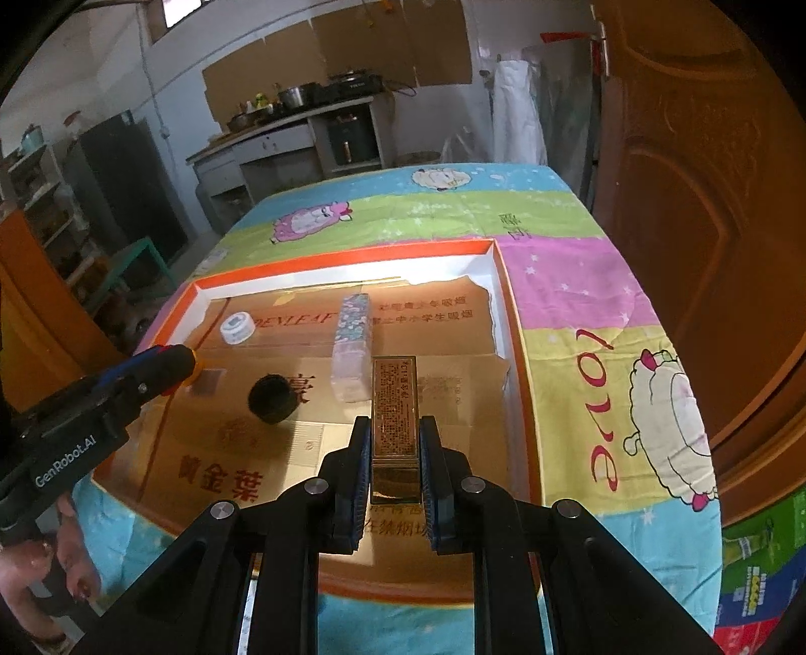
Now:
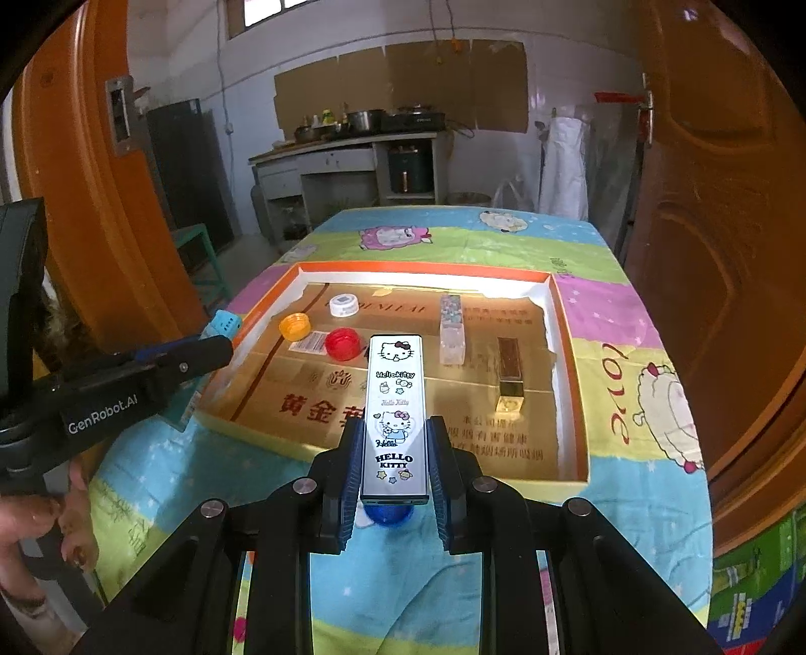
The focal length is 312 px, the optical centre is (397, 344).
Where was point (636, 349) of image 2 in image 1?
[623, 331]
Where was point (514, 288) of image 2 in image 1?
[446, 267]
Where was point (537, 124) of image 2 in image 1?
[482, 72]
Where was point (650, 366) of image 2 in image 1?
[645, 355]
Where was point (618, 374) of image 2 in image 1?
[601, 377]
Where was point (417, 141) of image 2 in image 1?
[354, 108]
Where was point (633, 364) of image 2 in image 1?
[622, 355]
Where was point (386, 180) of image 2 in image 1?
[328, 153]
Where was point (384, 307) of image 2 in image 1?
[283, 321]
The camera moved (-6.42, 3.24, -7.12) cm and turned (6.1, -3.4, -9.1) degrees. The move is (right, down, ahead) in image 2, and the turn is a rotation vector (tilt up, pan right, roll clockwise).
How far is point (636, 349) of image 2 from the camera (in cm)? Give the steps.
Match in image 1: (623, 331)
Lens distortion: too large to triangulate
Estimated depth: about 24.5 cm
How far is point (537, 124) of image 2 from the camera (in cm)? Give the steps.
Match in image 1: (482, 72)
Lens distortion: too large to triangulate
Estimated depth: about 145.8 cm
